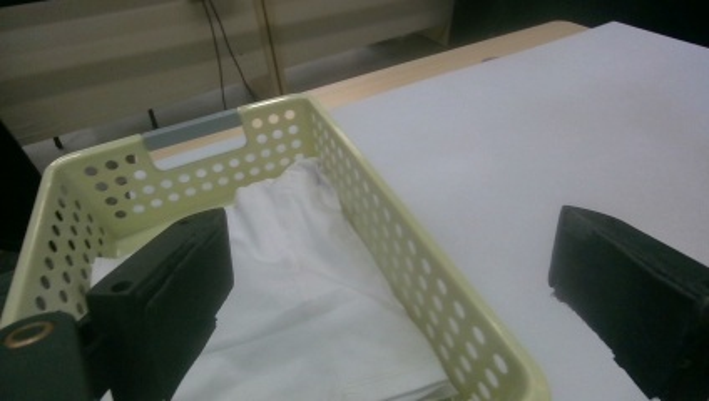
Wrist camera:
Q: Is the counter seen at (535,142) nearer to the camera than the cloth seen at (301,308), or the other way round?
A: The cloth.
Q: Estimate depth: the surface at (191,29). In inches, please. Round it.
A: ~49 inches.
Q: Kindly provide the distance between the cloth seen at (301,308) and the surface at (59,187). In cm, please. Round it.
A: ~20 centimeters.
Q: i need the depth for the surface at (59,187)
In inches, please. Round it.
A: ~10 inches.
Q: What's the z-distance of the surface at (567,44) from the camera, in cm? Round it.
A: ~58 centimeters.
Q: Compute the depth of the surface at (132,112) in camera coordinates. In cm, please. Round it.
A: ~131 centimeters.
